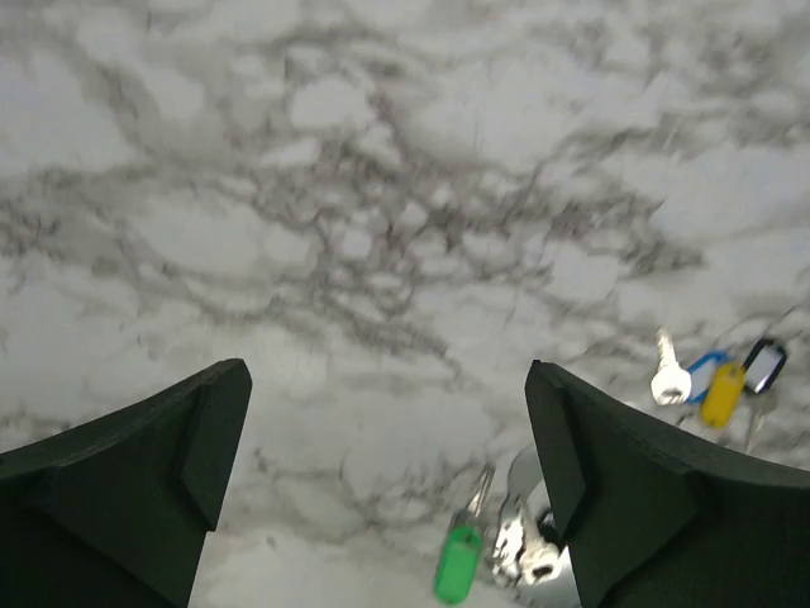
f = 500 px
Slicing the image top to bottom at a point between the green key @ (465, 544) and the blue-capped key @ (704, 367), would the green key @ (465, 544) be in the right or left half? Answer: left
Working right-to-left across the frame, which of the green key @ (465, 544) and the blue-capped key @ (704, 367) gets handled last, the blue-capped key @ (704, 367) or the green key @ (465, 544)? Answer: the green key
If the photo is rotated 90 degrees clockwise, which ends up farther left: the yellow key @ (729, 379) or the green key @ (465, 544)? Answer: the green key
